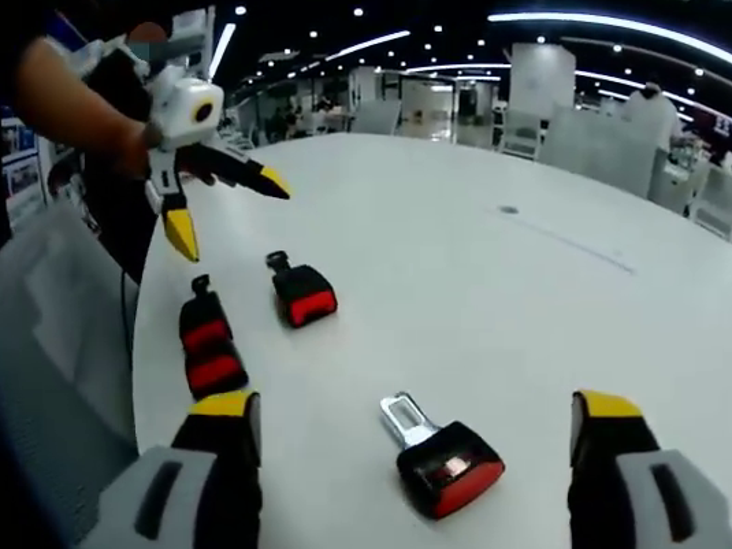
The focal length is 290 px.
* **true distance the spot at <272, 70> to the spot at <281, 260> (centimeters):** 686.6
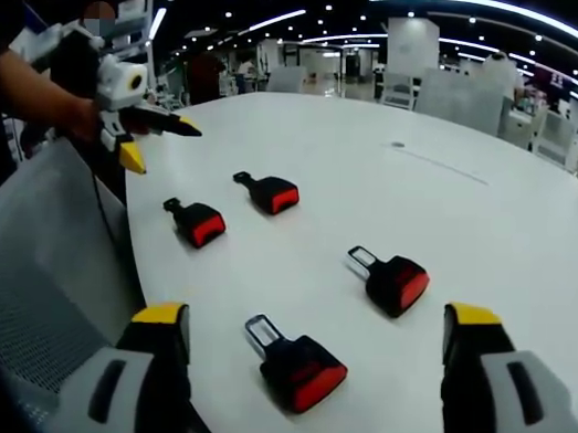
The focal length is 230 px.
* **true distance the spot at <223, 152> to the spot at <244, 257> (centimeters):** 37.3
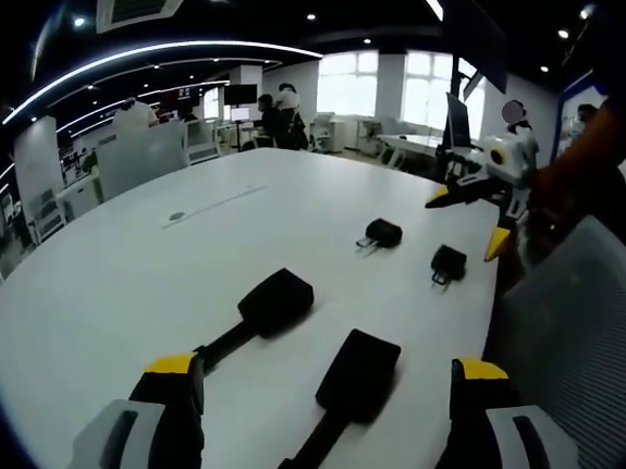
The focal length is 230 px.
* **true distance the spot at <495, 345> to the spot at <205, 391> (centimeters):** 32.5
